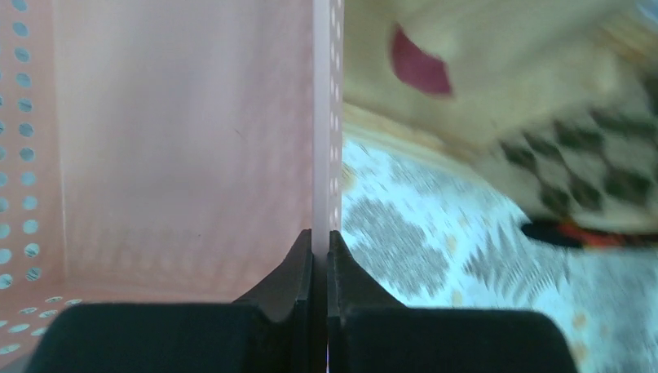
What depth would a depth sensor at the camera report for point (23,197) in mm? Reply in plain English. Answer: Estimated at 196 mm.
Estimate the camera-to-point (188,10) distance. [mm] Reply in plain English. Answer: 198 mm or so.
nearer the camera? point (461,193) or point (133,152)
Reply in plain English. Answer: Point (133,152) sits closer.
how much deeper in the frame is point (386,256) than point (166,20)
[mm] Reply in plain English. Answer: Point (386,256) sits 146 mm further back.
